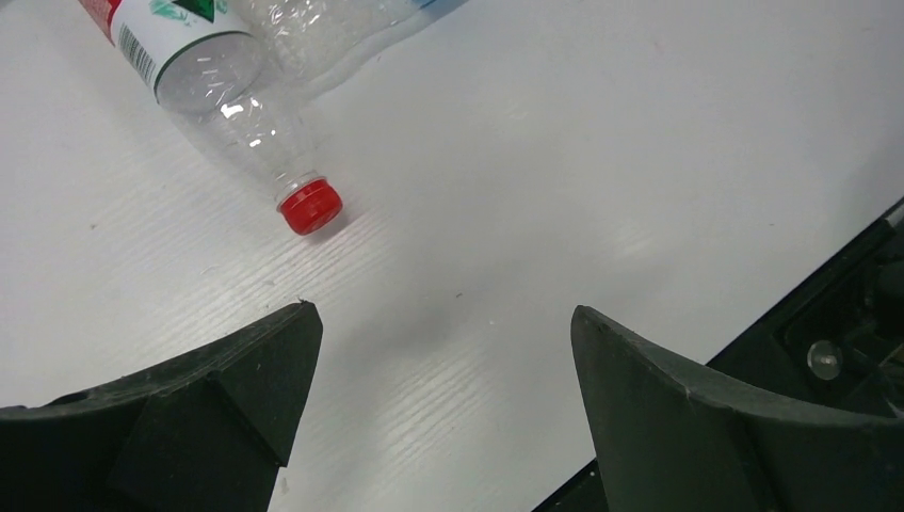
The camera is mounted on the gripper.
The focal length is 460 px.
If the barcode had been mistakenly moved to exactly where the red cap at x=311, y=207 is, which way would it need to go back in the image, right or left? left
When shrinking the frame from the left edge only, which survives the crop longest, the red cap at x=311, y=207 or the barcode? the red cap
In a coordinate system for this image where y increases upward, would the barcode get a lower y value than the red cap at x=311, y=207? no
